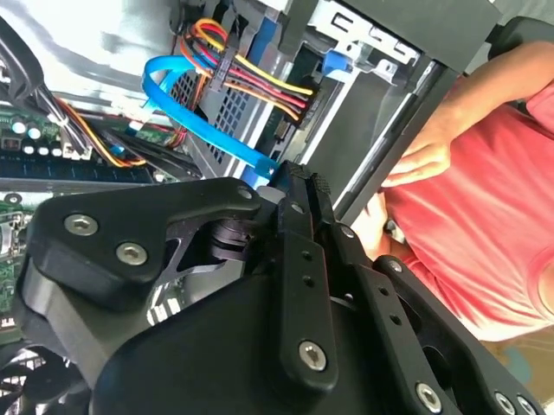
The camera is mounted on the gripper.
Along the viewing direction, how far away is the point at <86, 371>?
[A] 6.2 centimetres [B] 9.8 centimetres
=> [A]
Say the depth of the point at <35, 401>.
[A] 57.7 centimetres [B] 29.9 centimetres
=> [B]
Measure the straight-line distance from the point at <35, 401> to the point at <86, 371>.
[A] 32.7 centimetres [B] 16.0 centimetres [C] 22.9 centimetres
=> [A]
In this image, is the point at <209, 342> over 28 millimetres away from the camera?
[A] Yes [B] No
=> [A]
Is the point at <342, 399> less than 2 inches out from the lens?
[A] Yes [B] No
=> [B]
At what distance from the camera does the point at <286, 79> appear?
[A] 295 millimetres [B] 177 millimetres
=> [B]
